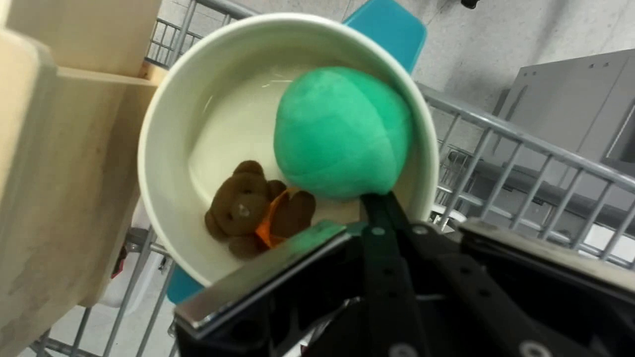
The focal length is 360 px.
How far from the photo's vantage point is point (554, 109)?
658mm

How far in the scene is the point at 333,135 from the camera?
0.145 meters

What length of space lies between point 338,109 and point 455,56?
85.4 centimetres

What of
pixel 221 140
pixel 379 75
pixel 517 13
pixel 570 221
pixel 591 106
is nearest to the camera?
pixel 379 75

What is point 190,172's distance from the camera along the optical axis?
0.593 ft

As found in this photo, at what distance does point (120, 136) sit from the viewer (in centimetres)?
17.2

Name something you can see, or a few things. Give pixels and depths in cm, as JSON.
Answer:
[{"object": "brown bear toy", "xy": [243, 208], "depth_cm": 17.2}, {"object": "pot", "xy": [154, 163], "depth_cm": 15.6}]

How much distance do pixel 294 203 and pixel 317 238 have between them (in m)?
0.060

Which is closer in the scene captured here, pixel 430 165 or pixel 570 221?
pixel 430 165

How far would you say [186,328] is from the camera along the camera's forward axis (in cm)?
8.3

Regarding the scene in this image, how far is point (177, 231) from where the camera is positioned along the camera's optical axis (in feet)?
0.521

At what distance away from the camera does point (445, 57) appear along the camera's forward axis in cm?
88.5

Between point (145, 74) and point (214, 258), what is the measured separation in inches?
4.16

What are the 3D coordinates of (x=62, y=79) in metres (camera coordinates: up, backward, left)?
(0.032, -0.116, 0.081)

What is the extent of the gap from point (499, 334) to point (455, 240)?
64 millimetres

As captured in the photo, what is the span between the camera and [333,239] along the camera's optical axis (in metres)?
0.119

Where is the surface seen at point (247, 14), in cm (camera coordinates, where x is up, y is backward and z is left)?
(8.9, -19.7, 3.7)

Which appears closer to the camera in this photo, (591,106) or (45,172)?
(45,172)
